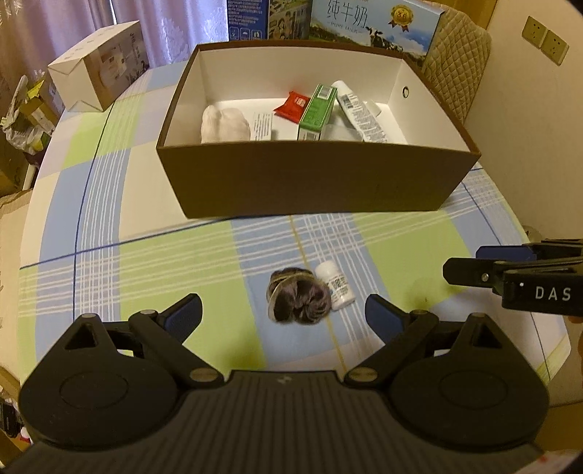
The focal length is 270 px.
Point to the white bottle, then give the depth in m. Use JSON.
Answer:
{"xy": [335, 286], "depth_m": 0.258}

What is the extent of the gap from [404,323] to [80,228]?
38.9 centimetres

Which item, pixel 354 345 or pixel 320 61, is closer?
pixel 354 345

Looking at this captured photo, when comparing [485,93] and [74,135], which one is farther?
[485,93]

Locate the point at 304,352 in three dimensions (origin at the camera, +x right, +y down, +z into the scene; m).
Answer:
(0.020, 0.119, 0.249)

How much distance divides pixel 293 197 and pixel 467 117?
0.970 metres

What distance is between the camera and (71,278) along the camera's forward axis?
265 millimetres

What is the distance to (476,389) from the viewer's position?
45mm

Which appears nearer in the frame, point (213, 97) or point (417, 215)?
point (417, 215)

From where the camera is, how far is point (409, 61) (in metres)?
0.348

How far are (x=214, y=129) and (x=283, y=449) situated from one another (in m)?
0.325

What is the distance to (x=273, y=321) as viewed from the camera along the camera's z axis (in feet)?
0.865

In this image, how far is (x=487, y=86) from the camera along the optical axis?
2.192 feet

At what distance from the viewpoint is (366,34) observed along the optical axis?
450 millimetres

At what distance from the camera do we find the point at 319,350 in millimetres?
250

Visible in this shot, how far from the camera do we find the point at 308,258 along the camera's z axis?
11.89 inches

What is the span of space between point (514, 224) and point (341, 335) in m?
0.365

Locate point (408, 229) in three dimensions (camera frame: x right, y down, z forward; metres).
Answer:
(0.161, -0.003, 0.328)
